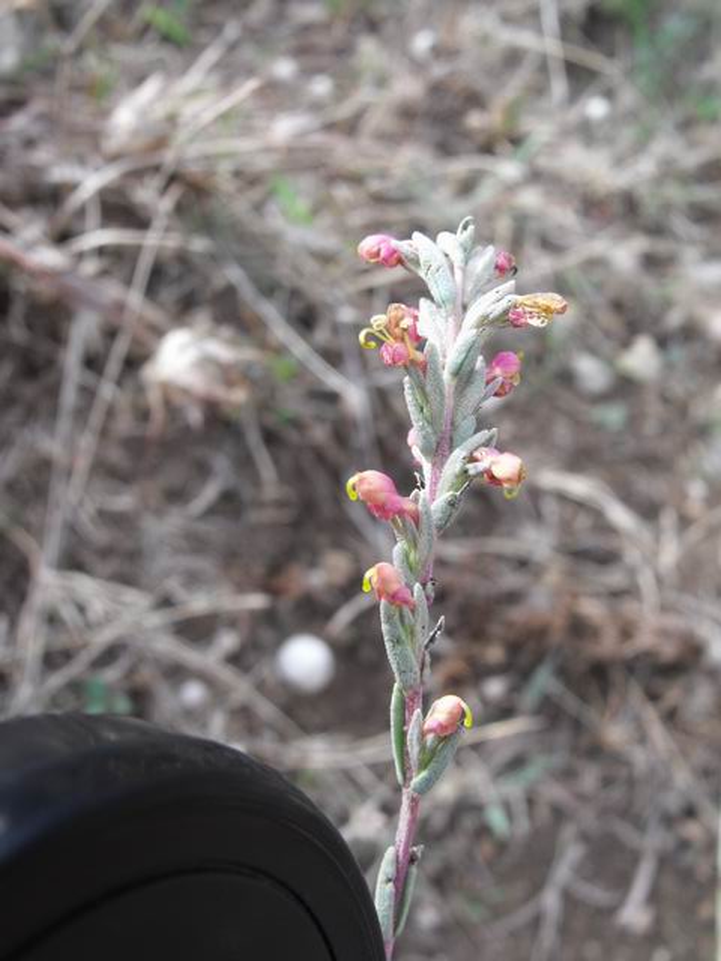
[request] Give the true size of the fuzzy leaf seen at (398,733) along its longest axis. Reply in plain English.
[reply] I'd put the fuzzy leaf seen at (398,733) at 1.0 cm.
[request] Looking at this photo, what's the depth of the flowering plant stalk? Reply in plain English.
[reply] Around 17.4 cm.
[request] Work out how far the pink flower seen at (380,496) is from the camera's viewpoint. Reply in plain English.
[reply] 17.7 cm.
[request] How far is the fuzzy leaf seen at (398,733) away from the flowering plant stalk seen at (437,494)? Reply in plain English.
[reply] The distance is about 2.6 cm.
